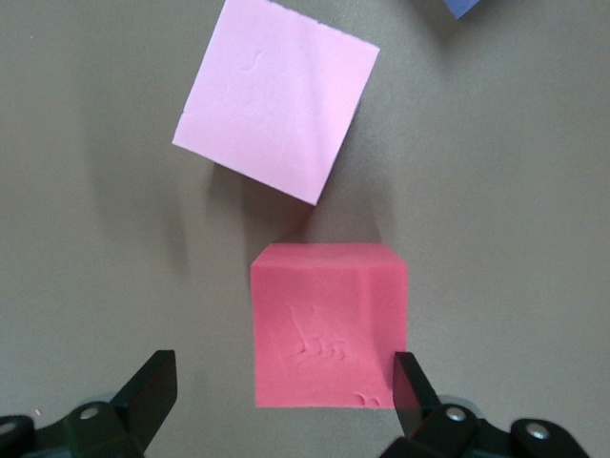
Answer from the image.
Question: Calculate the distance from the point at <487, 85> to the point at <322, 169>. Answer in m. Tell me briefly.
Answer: The point at <322, 169> lies at a distance from the point at <487, 85> of about 0.116 metres.

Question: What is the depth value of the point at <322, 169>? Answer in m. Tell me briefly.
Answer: The camera sees the point at <322, 169> at a depth of 0.139 metres.

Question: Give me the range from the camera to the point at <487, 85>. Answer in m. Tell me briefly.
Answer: Looking through the camera, the point at <487, 85> is about 0.192 metres away.

